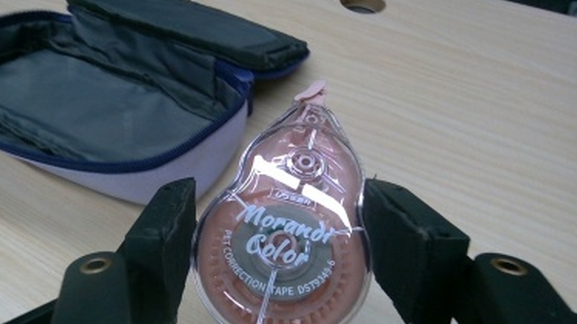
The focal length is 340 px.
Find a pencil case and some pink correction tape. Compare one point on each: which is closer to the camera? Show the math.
Pencil case: at (104, 90), depth ≈ 26.4 cm
Pink correction tape: at (283, 253), depth ≈ 7.9 cm
Compare the depths: 7.9 < 26.4
Closer: pink correction tape
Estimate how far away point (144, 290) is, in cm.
7.0
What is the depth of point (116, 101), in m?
0.26
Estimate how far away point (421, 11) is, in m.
0.35
